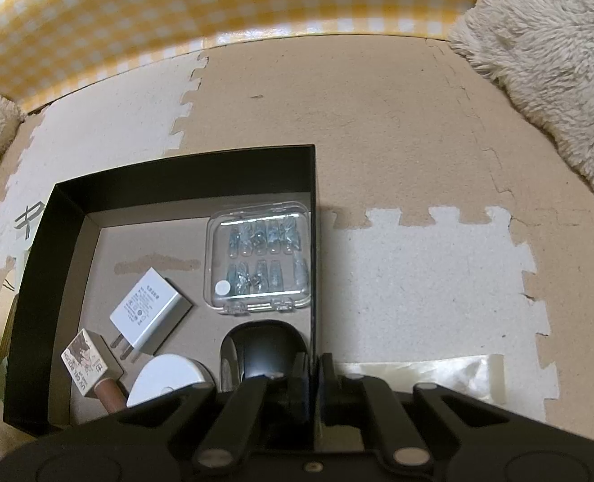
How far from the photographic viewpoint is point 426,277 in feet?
0.69

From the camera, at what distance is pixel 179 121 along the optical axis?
0.32 metres

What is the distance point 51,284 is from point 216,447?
0.719 feet

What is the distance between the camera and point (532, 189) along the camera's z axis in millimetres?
237

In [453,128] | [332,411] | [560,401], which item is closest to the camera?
[332,411]

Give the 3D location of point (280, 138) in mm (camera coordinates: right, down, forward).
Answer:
(-15, -90, 285)

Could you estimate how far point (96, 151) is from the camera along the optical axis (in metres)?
0.32

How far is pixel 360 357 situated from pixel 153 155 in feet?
0.85

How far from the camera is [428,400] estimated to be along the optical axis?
7.3 centimetres

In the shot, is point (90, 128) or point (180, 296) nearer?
point (180, 296)

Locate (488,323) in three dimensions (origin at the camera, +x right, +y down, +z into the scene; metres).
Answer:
(0.127, 0.052, 0.191)

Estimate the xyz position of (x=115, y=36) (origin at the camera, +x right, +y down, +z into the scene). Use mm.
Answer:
(-248, -285, 344)

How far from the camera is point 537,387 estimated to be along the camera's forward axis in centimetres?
16.5

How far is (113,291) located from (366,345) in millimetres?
192

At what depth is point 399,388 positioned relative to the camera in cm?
17.6

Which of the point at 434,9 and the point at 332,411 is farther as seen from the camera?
the point at 434,9

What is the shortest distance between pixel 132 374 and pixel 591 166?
1.369ft

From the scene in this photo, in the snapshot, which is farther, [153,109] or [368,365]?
[153,109]

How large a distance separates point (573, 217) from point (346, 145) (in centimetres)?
21.3

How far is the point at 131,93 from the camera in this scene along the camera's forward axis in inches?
14.39

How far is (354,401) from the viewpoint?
83mm

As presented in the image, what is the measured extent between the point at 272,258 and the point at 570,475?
0.21 meters

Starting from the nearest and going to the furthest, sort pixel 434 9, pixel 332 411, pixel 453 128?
pixel 332 411 < pixel 453 128 < pixel 434 9
